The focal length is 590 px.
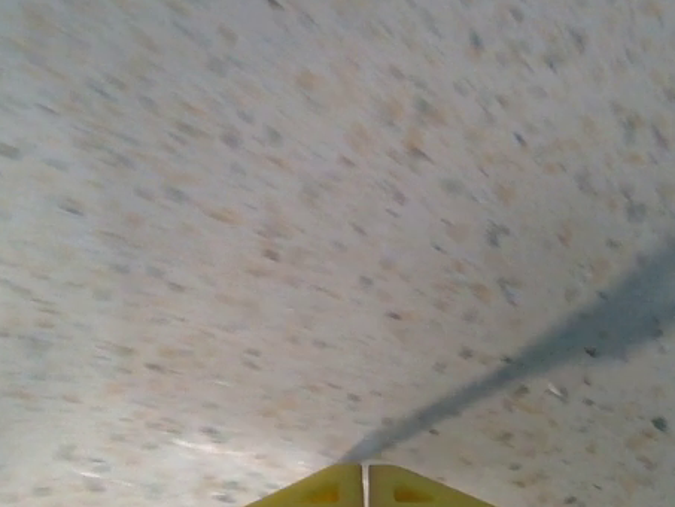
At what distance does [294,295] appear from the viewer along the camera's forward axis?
127 mm

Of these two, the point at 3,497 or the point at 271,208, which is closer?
the point at 271,208

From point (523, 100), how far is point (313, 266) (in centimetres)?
5.4

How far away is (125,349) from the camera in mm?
141

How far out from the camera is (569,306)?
0.110 meters

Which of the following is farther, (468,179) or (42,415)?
(42,415)

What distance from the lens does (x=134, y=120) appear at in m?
0.139

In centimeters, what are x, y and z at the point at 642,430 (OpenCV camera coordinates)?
(5.8, 3.3, 10.6)

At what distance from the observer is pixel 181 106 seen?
0.445 feet

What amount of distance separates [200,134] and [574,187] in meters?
0.081

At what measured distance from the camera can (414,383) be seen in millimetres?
119

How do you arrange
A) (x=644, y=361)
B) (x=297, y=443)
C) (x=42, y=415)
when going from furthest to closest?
1. (x=42, y=415)
2. (x=297, y=443)
3. (x=644, y=361)

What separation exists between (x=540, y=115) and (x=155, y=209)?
87 mm

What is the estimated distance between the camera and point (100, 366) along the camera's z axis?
14.4cm

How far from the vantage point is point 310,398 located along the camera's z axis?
12.7cm

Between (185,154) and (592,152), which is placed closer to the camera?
(592,152)

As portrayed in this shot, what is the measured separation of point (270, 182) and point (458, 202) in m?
0.041

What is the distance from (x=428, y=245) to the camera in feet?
0.388

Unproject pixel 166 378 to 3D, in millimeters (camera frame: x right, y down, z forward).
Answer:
(-40, 29, 138)

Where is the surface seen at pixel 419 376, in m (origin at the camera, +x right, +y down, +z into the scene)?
(0.017, 0.025, 0.119)

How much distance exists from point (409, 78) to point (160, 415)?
0.312 ft

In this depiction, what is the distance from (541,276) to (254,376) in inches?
2.58

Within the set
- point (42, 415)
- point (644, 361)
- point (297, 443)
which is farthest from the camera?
point (42, 415)
